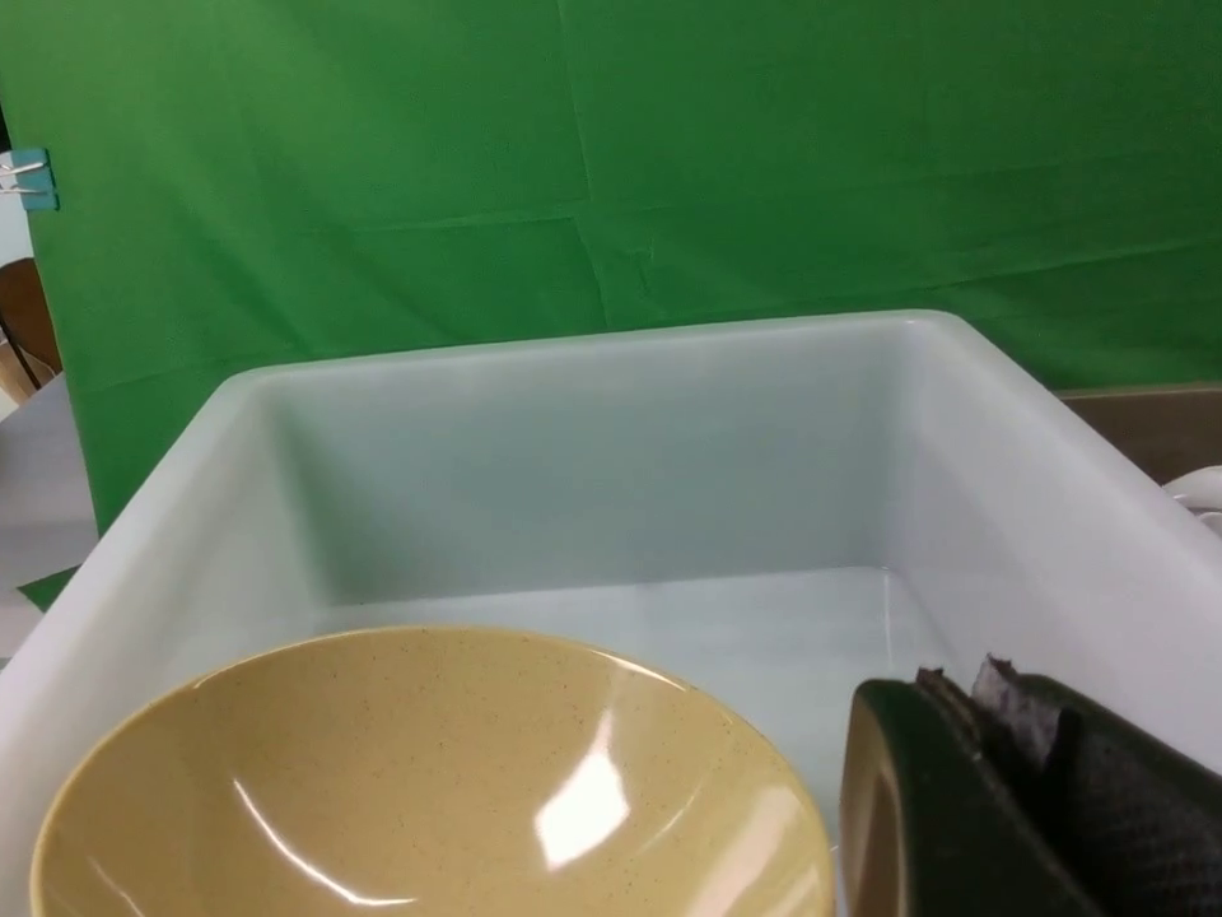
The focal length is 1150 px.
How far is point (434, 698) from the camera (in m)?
0.43
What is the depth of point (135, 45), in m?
0.62
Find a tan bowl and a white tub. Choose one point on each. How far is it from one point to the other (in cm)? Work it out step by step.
Tan bowl: at (406, 772), depth ~ 42.2 cm
White tub: at (802, 507), depth ~ 65.5 cm
Difference across the image ~ 22.2 cm
Depth difference = 65.5 - 42.2 = 23.3 cm
Total distance = sqrt(difference across the image**2 + depth difference**2) = sqrt(22.2**2 + 23.3**2) = 32.2 cm
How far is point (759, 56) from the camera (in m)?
0.60
